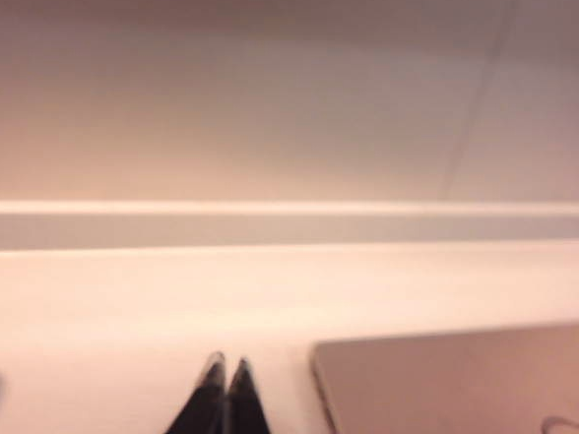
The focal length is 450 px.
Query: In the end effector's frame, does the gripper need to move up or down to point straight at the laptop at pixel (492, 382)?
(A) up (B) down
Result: (B) down
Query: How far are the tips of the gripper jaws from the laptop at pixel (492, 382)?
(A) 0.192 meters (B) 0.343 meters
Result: (B) 0.343 meters
